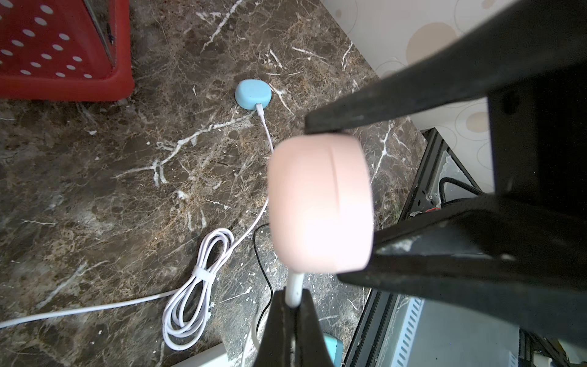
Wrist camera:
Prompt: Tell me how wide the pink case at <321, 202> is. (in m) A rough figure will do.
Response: 0.03 m

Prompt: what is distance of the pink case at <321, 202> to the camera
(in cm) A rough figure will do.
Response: 5 cm

